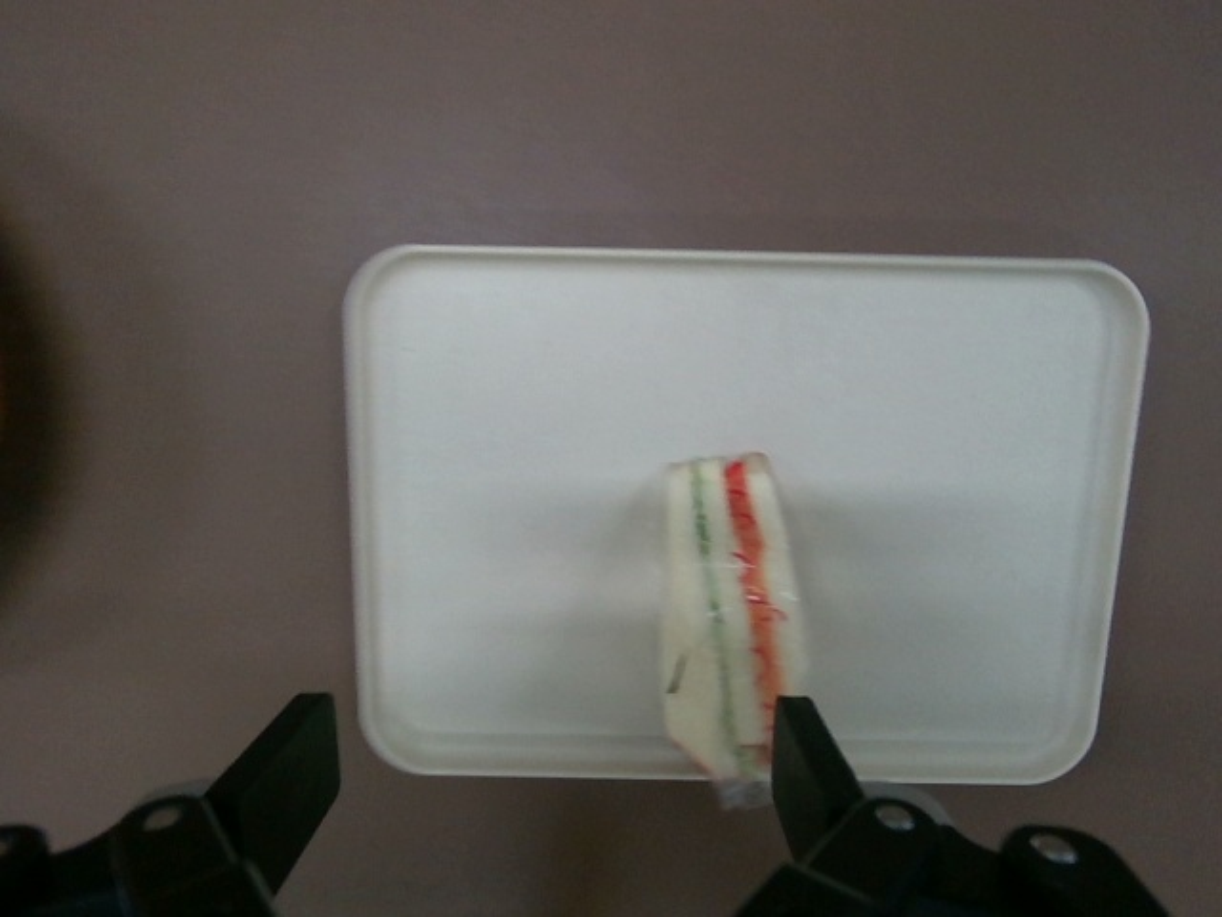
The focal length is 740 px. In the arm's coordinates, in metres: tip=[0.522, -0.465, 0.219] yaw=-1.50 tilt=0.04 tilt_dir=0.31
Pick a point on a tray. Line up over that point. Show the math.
Tray: at (537, 383)
Where the gripper would land: (593, 520)
Offset right in the picture: about -0.026 m
Offset up in the picture: about 0.068 m
Picture right, in the arm's axes = (cos(yaw), sin(yaw)) = (cos(-1.50), sin(-1.50)) = (0.071, -0.997)
Picture up, in the arm's axes = (-sin(yaw), cos(yaw)) = (0.997, 0.071)
Move = offset right * picture right + offset up * picture up = -0.026 * (0.071, -0.997) + 0.068 * (0.997, 0.071) = (0.066, 0.031) m
New position = tip + move = (0.522, -0.465) + (0.066, 0.031) = (0.588, -0.434) m
Length of the move = sqrt(0.066^2 + 0.031^2) = 0.073 m
Lined up already (within 0.02 m)? 0.073 >= 0.02, so no
